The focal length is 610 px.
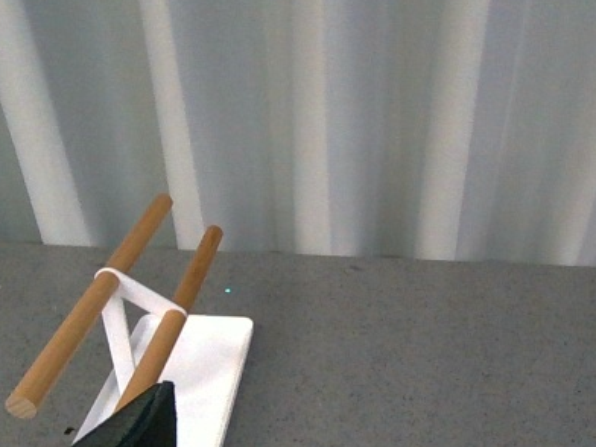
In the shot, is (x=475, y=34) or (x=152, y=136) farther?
(x=152, y=136)

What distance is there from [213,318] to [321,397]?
0.152 metres

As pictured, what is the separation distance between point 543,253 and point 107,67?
51.4 centimetres

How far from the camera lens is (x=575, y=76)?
59.5 centimetres

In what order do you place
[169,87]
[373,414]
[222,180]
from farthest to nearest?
[222,180]
[169,87]
[373,414]

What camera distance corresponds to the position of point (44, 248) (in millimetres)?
732

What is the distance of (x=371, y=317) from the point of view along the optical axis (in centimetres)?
59.4

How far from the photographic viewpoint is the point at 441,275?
66.4cm

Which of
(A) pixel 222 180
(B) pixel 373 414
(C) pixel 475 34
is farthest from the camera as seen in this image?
(A) pixel 222 180

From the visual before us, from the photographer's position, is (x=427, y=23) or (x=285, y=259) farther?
(x=285, y=259)

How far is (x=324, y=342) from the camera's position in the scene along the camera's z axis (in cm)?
55.6

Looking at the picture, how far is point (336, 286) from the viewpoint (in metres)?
0.647

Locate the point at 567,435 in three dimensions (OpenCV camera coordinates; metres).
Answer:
(0.210, 0.165, 0.441)

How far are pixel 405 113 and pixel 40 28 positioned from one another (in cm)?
35.9

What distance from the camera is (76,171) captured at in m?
0.687

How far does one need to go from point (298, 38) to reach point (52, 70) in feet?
0.804

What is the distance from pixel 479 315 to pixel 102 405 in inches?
14.06

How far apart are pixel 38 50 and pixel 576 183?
0.557m

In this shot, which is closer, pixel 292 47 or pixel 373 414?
pixel 373 414

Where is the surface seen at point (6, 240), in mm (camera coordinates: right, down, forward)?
(-344, 23, 761)

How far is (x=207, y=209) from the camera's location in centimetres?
68.7

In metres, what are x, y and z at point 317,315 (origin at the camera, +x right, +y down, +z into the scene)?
(0.020, 0.092, 0.599)

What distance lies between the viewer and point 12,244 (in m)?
0.743
